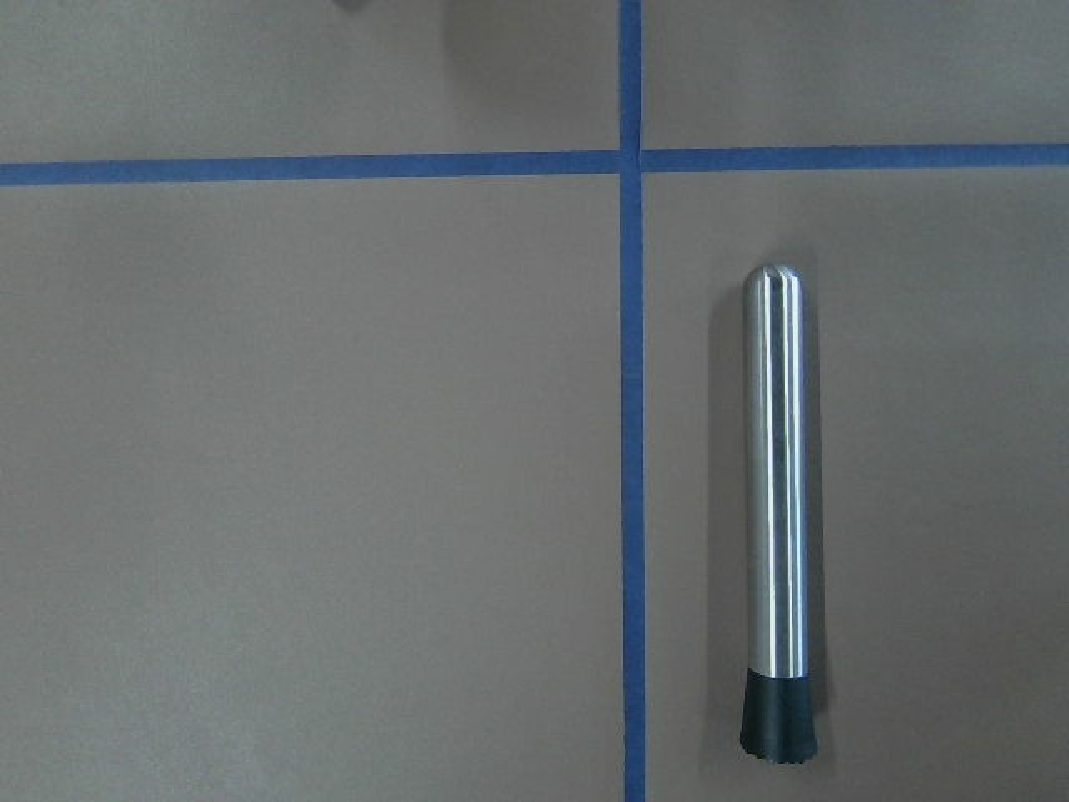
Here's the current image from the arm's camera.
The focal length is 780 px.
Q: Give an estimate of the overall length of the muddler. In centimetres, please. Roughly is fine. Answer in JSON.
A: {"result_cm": 21}
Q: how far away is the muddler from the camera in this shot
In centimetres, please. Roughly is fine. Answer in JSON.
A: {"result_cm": 33}
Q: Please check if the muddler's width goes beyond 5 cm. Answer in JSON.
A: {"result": false}
